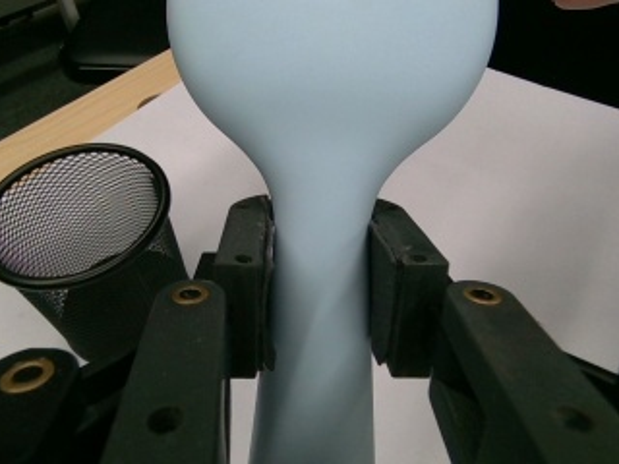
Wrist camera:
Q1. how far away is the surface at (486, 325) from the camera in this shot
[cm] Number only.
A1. 7

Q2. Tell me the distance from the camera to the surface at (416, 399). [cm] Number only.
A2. 24

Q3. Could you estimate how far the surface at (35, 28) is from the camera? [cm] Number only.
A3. 176

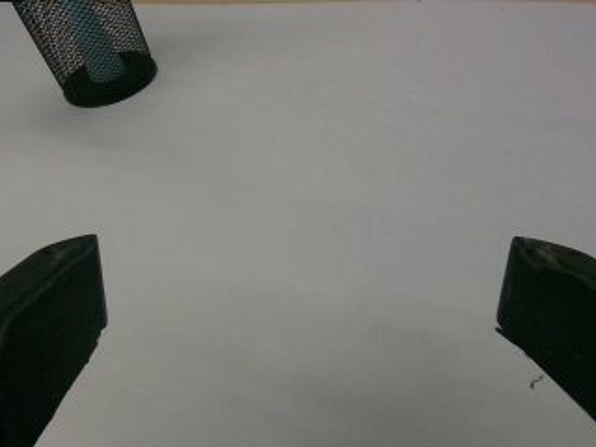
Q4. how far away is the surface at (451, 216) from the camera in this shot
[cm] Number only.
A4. 21

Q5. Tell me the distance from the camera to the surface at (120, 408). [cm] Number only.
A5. 16

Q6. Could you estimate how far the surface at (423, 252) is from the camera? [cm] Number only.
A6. 20

